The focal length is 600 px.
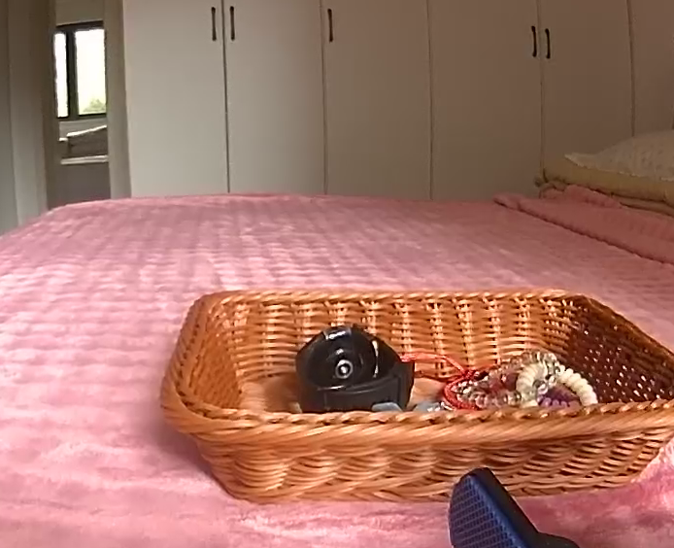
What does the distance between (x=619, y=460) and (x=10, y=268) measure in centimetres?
72.5

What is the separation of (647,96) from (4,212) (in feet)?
12.470

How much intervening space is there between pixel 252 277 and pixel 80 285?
197 millimetres

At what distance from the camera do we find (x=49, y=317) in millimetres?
512

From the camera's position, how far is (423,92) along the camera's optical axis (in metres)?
2.183

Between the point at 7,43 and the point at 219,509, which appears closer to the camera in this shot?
the point at 219,509

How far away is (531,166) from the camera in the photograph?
2.321 meters

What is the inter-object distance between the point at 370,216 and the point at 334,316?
77.5 cm

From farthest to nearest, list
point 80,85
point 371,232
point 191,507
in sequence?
point 80,85 → point 371,232 → point 191,507

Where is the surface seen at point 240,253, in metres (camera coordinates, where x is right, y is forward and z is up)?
(-0.129, 0.797, 0.028)

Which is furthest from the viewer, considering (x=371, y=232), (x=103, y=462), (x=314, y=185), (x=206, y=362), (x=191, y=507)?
(x=314, y=185)

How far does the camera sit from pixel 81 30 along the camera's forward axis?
391.0 centimetres

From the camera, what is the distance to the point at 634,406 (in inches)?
10.15

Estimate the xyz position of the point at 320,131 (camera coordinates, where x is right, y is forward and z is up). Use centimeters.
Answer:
(-5.1, 215.0, 51.9)

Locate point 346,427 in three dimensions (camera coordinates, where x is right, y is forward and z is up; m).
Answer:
(0.005, 0.236, -0.061)

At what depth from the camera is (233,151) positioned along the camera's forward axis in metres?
2.109

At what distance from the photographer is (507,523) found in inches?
3.53

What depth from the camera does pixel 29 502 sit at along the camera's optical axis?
244 millimetres

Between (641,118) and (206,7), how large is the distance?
184.4 centimetres

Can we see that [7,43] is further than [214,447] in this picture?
Yes

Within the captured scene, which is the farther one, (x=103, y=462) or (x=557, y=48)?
(x=557, y=48)

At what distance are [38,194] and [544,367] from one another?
394.3 cm

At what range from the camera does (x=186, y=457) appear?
302 mm
